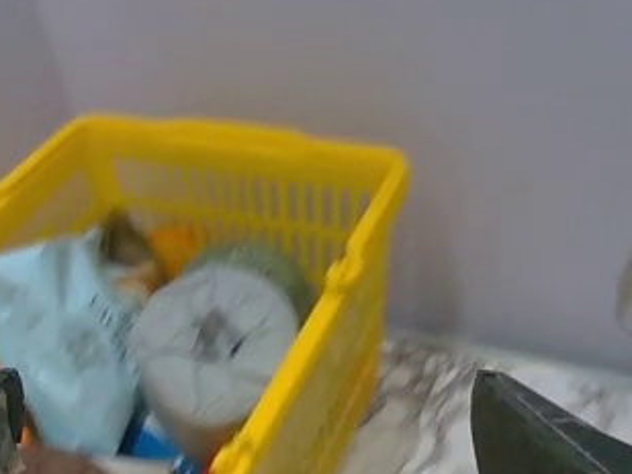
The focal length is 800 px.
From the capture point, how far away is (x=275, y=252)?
65.3 centimetres

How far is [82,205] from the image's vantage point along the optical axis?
733mm

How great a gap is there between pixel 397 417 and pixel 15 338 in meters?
0.348

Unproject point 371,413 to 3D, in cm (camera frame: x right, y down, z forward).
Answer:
(5.0, 16.2, 72.6)

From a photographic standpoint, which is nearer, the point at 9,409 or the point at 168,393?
the point at 9,409

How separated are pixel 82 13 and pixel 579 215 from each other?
49.4 centimetres

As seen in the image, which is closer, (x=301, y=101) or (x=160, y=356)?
(x=160, y=356)

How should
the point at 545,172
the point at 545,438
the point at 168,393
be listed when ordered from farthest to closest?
the point at 545,172, the point at 168,393, the point at 545,438

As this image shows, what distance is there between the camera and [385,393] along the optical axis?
745mm

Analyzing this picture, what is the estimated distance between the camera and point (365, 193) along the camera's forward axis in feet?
2.101

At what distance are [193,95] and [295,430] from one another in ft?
1.267

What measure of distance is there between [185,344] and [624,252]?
16.08 inches

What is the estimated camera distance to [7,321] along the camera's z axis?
1.766ft

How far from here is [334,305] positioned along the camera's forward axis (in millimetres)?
505

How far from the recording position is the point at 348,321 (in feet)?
1.898

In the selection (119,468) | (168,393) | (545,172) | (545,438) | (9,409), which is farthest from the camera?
(545,172)

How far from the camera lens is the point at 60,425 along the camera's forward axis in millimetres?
545

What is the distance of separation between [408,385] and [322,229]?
178mm

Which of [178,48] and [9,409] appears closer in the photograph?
[9,409]

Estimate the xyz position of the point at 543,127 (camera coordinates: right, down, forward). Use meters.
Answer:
(0.182, -0.087, 0.661)

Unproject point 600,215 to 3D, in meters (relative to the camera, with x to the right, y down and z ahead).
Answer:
(0.239, -0.017, 0.689)

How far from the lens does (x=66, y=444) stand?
54.8 cm

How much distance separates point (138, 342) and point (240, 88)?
1.093 feet
